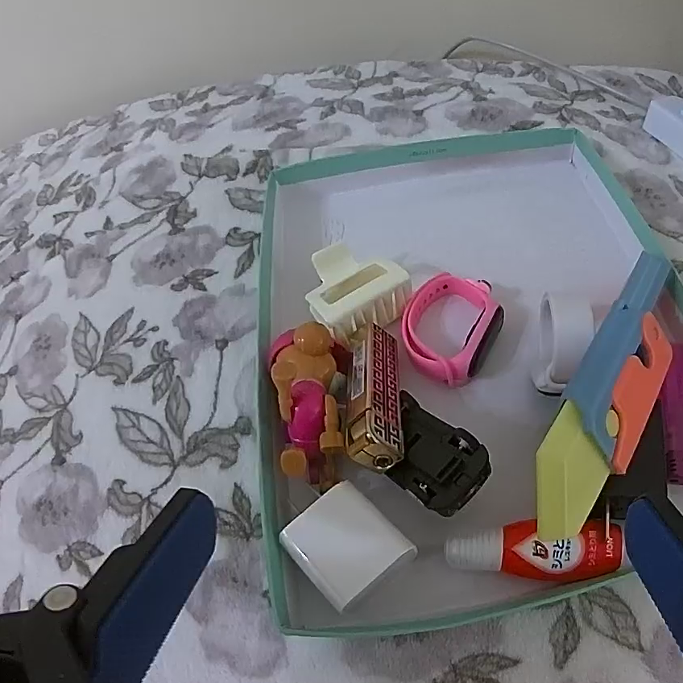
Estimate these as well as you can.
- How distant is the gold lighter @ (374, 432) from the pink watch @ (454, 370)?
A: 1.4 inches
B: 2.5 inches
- B: 2.5 inches
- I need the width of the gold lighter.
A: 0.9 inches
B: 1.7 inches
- A: 0.9 inches
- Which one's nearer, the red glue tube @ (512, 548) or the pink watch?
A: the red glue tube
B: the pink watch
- A: the red glue tube
